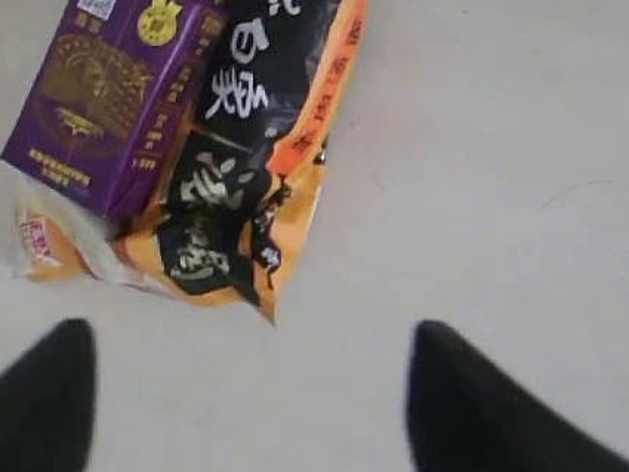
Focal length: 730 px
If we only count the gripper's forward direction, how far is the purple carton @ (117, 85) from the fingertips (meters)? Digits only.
0.148

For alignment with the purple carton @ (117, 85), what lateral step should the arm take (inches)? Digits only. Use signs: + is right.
-1.8

